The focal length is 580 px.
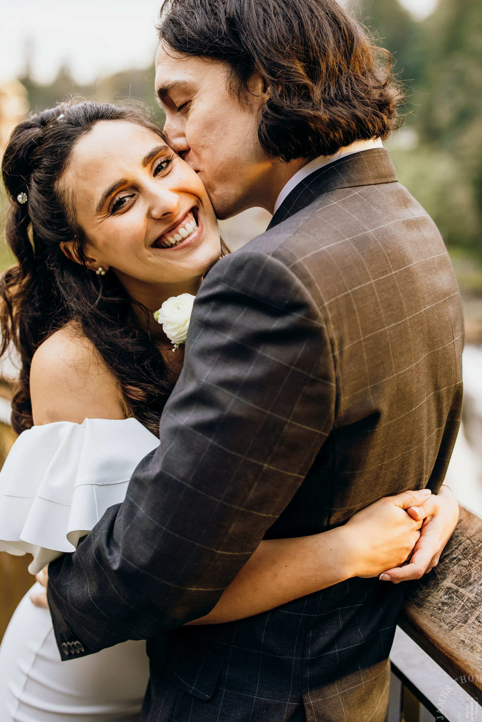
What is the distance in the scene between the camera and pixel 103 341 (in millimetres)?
1569

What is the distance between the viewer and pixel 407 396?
1.01 meters

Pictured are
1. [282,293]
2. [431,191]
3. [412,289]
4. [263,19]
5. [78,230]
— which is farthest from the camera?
[431,191]

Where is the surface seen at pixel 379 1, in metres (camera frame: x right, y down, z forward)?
(7.14, -18.48, 29.27)

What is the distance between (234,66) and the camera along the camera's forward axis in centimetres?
130

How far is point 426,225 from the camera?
3.80 feet

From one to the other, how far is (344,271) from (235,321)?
190mm

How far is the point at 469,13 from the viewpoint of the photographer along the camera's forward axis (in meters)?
22.7

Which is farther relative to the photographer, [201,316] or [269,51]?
[269,51]

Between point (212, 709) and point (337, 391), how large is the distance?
2.25 ft

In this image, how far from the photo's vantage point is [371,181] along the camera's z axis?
1.12m

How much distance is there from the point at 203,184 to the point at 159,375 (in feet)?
1.75

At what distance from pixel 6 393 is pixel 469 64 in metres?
24.2

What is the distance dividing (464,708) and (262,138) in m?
1.21

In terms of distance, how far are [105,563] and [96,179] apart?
1.01 meters

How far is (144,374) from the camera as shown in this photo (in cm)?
154

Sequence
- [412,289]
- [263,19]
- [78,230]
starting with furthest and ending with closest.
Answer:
[78,230] > [263,19] > [412,289]

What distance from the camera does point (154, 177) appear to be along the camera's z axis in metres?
1.57

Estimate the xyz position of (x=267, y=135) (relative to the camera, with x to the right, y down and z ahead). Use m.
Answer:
(0.06, -0.48, 1.22)

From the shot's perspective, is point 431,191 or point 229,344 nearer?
point 229,344

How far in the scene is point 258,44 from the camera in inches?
47.7

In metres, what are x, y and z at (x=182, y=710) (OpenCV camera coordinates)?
(-0.11, 0.68, 1.14)
